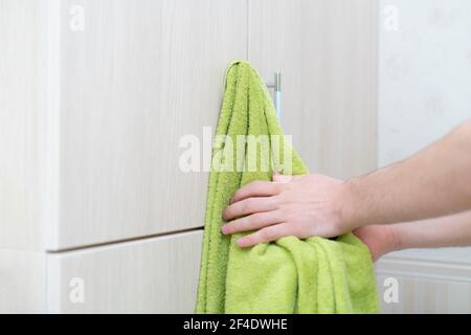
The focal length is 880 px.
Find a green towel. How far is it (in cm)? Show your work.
Location: (282, 258)
Edges: (227, 69), (303, 312)
Size in pixels = sqrt((303 - 227)^2 + (312 - 69)^2) = 255 px
Physical size: about 37.0 cm
Distance = focal length * physical size / size in pixels = 880 * 37.0 / 255 = 127.7 cm
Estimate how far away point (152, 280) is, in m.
1.248
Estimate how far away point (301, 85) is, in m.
1.625
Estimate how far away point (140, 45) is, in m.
1.216
